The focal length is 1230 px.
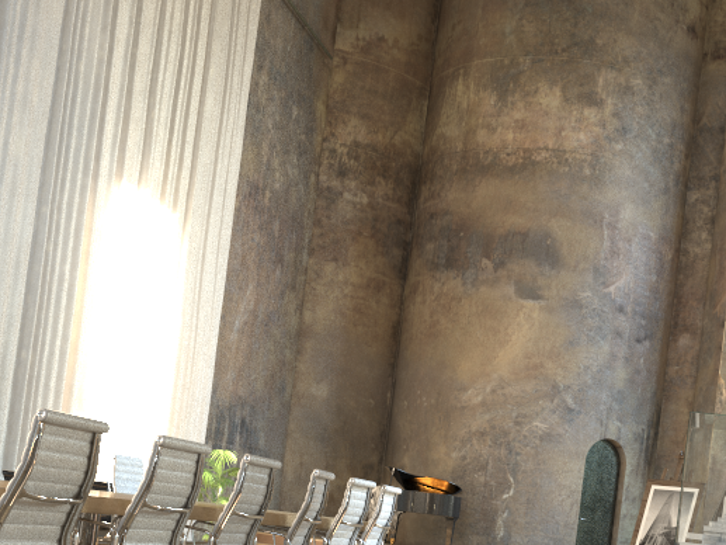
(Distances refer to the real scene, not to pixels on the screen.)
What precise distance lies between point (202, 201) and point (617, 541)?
917cm

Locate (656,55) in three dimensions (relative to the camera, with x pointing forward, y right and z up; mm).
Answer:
(22295, 5151, 3755)

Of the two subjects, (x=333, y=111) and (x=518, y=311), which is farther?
(x=333, y=111)

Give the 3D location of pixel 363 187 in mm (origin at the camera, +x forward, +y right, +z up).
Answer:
(23201, 22, 1504)

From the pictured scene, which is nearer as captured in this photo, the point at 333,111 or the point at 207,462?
the point at 207,462

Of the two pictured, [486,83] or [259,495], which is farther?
[486,83]

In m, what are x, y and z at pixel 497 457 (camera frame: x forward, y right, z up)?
(20.76, 2.28, -3.10)

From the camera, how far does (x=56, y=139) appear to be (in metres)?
13.9

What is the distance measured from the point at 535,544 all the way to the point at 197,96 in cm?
899

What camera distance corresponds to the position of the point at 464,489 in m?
20.8

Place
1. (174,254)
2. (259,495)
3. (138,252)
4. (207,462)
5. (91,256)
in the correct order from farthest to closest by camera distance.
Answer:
(207,462), (174,254), (138,252), (91,256), (259,495)

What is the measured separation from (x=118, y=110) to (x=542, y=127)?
8.81 m

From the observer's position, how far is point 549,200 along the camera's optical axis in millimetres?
21525

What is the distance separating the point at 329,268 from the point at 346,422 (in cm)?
276

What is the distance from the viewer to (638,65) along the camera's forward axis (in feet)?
72.5

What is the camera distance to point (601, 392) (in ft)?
69.0

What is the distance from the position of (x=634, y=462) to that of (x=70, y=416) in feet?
60.3

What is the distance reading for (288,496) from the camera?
21886 mm

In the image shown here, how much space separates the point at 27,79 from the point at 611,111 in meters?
11.4

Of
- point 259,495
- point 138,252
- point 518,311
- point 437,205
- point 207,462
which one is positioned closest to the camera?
point 259,495

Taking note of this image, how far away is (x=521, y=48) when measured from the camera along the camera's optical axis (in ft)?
73.1

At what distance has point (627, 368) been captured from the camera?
21.3 m

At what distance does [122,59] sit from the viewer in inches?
607
